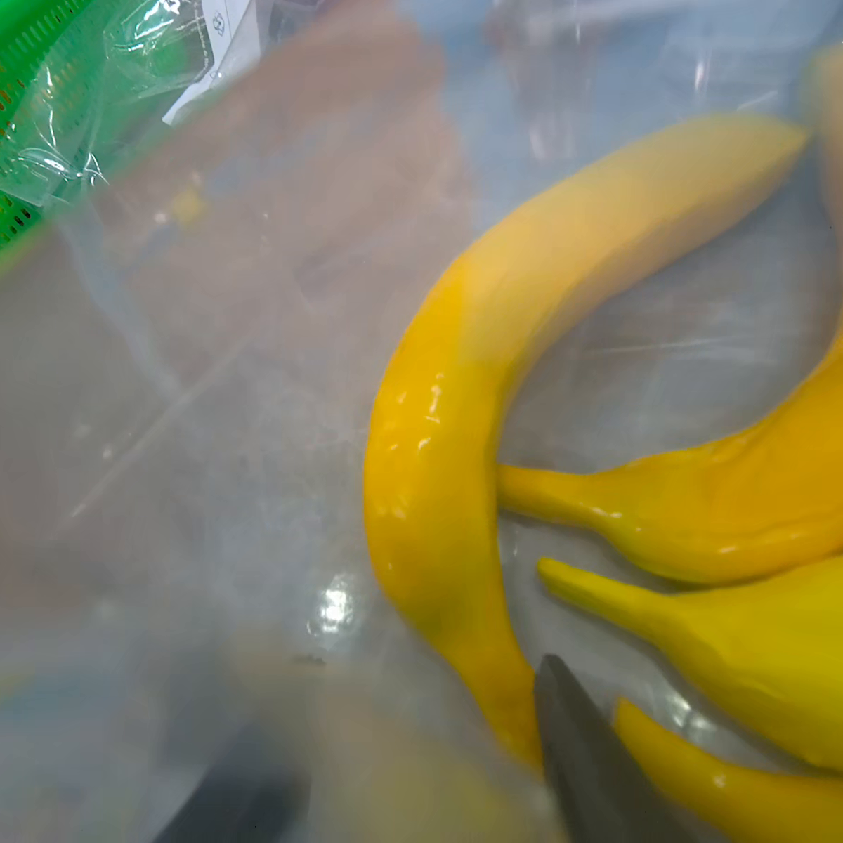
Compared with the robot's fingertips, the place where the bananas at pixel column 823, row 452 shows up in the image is higher.
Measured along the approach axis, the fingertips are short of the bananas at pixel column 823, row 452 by 2 cm.
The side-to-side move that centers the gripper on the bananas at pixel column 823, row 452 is 8 cm right.
